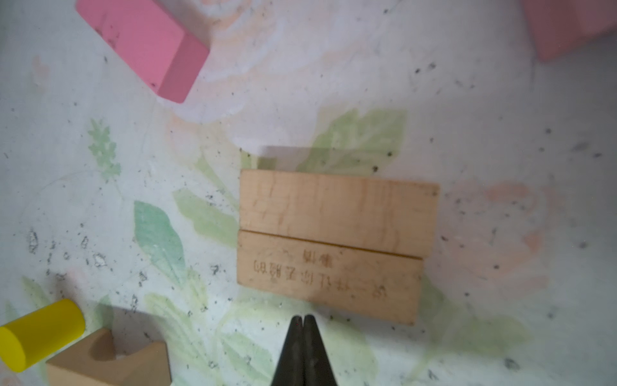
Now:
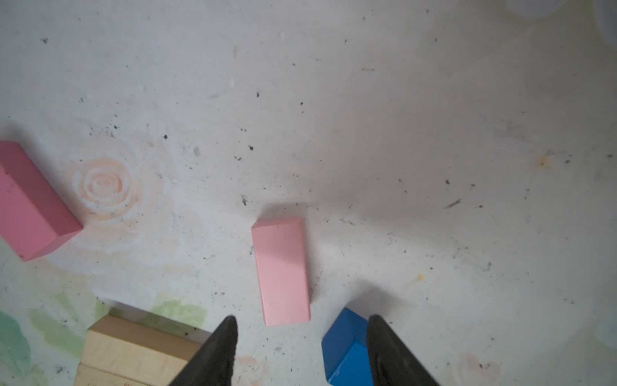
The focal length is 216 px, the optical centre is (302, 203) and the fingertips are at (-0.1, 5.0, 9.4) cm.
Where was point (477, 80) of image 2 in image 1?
out of view
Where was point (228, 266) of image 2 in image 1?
[433, 5]
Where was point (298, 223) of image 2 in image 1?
out of view
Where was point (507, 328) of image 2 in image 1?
out of view
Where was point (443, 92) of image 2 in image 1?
out of view
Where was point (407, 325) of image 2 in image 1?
out of view
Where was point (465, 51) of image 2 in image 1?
out of view
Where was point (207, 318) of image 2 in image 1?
[409, 127]
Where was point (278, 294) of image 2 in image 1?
out of view
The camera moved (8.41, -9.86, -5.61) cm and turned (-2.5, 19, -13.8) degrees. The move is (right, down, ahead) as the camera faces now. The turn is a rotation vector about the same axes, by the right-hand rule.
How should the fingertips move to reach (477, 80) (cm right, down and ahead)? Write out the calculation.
Match in image 1: out of view, so can't triangulate
Depth ≈ 12.8 cm
Right of the camera ≈ 10.4 cm
Down from the camera ≈ -6.9 cm
From the fingertips = (right, down, depth) - fingertips = (10.4, -6.9, 12.8) - (-0.1, 5.0, 9.4) = (10.5, -11.9, 3.4) cm
Between the fingers? no
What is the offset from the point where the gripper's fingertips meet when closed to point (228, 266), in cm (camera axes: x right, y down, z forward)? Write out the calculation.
Match in image 1: (433, 5)
Lens distortion: small
Without the rotation = (433, 5) rotated by (2.5, -19, 13.8) degrees = (389, 45)
Parallax in y = 45 - 266 = -221 px
Pixels from centre = 45 - 203 = -158 px
Depth = (focal length · move down - pixels from centre · move ahead) / parallax = (216 · (-9.86) - (-158) · (-5.61)) / (-221) = (-2129.76 - 886.38) / (-221) = -3016.14 / (-221) = 13.6 cm
Right of the camera ≈ -4.7 cm
Down from the camera ≈ 3.7 cm
From the fingertips = (right, down, depth) - fingertips = (-4.7, 3.7, 13.6) - (-0.1, 5.0, 9.4) = (-4.6, -1.3, 4.2) cm
Between the fingers? no
